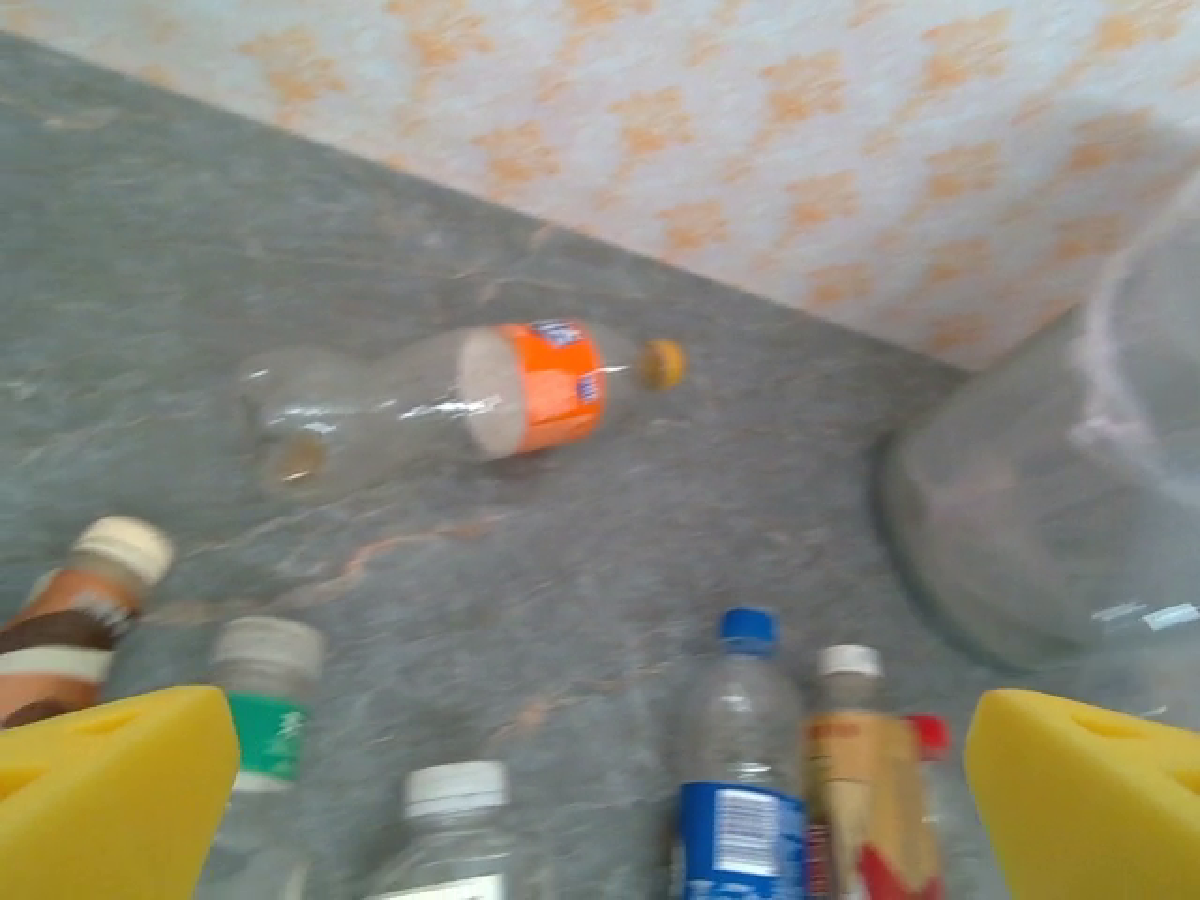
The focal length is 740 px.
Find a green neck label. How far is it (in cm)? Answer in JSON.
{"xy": [269, 722], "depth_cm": 26.7}
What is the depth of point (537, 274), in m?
0.50
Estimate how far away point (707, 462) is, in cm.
49.8
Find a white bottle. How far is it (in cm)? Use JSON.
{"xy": [490, 392], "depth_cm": 36.5}
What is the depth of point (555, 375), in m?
0.38
